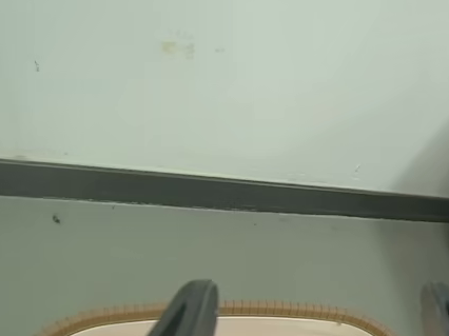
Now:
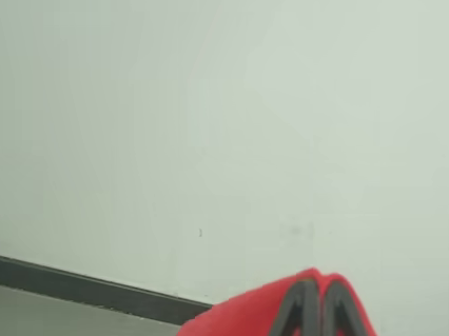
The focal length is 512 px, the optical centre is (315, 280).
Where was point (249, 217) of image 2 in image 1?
[98, 30]
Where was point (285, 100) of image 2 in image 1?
out of view
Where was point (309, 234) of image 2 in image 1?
[187, 46]
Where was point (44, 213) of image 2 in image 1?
out of view
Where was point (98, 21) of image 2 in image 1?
out of view
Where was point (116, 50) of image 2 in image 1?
out of view
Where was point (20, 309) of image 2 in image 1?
out of view
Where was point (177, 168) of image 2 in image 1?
out of view
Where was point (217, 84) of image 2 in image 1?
out of view
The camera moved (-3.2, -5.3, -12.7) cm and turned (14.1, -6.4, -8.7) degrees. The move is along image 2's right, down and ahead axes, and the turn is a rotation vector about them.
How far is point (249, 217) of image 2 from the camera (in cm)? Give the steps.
In image 1: (98, 30)
Lens distortion: too large to triangulate
Estimated depth ≈ 66.0 cm
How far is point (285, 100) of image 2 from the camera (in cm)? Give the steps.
In image 1: out of view, so can't triangulate
Estimated depth ≈ 56.9 cm
